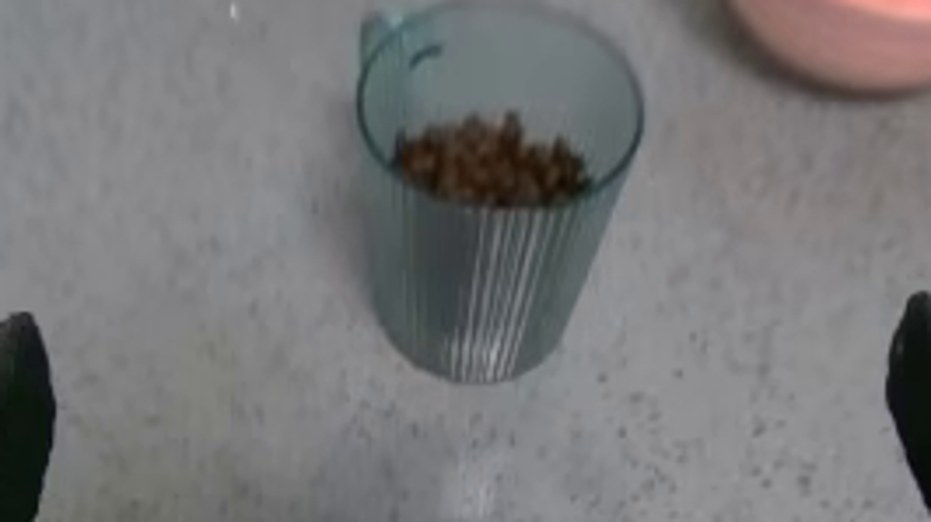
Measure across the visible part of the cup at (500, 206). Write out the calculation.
Physical size ≈ 12.5 cm
Edge pixels: (500, 1), (500, 380)
Size in pixels = 380 - 1 = 379 px
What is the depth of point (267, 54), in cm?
49.1
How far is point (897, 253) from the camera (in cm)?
43.4
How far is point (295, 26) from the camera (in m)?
0.498
